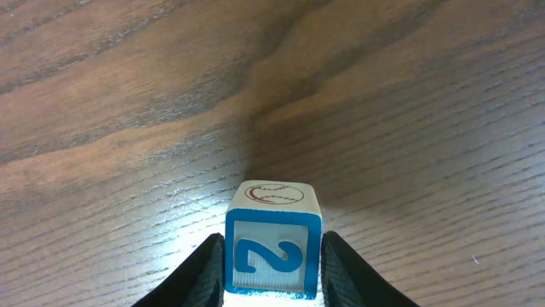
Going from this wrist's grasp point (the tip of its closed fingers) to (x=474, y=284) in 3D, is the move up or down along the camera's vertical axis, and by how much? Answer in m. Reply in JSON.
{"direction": "down", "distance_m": 0.021}

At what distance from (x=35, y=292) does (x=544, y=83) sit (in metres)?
0.23

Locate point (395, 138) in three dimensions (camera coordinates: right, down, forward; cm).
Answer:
(4.8, -0.5, 10.6)

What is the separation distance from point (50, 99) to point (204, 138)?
6.5cm

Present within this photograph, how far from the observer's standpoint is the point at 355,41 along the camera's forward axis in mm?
101

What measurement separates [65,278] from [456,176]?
175 millimetres

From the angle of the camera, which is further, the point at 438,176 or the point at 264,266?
the point at 438,176

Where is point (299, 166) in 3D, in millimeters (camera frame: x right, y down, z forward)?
(12, 6, 110)

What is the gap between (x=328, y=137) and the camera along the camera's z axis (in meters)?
0.11

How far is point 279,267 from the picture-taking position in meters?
0.08

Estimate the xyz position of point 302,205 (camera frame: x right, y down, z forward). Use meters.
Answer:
(0.010, 0.017, 0.088)

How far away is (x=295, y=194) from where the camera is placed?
97 mm

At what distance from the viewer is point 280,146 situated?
0.358ft

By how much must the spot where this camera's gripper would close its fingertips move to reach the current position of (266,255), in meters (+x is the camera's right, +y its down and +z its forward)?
(-0.001, -0.004, -0.011)

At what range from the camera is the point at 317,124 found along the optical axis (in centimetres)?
10.7

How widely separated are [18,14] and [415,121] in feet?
0.52

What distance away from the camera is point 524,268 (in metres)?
0.11

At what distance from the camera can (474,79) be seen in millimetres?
101

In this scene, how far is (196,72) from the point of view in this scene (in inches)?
4.16

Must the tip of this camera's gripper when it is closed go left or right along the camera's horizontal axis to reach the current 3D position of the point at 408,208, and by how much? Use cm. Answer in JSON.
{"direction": "right", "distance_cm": 5.6}

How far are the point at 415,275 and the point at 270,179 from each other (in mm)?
74

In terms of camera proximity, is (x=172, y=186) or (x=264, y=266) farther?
(x=172, y=186)

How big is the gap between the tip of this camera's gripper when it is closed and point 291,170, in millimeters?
33

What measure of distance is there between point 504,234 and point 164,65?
0.494 ft
